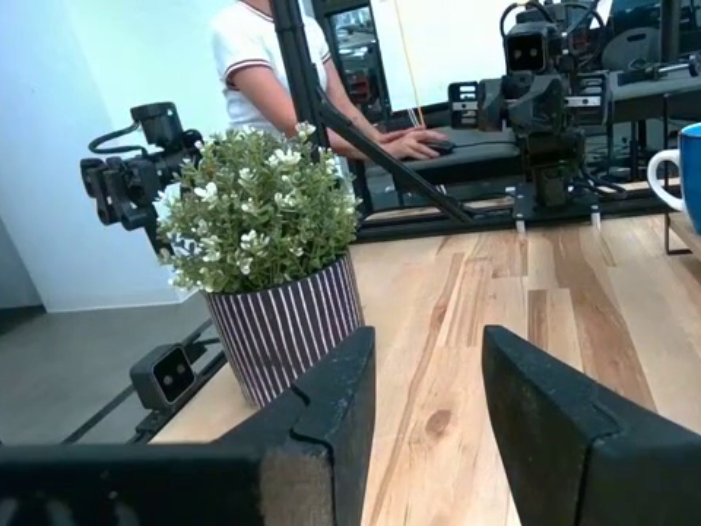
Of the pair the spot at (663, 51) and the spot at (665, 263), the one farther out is the spot at (663, 51).
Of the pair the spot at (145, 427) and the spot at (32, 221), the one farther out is the spot at (32, 221).
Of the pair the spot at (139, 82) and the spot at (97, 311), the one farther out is the spot at (97, 311).
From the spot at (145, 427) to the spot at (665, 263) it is 2 ft.
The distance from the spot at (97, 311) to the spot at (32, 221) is 2 ft.
